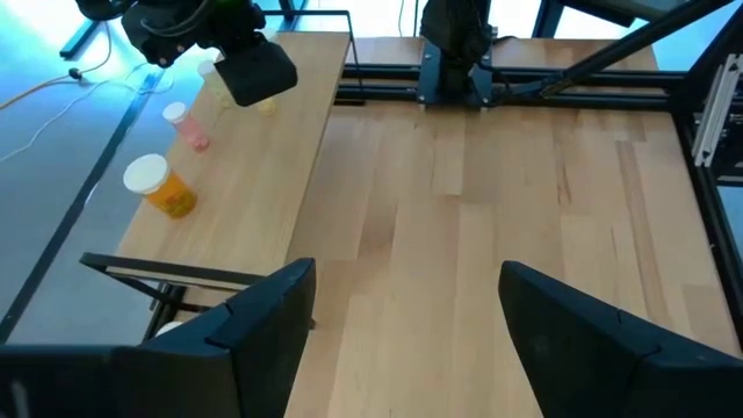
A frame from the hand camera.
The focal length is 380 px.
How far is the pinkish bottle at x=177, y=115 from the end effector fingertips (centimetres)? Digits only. 42.2
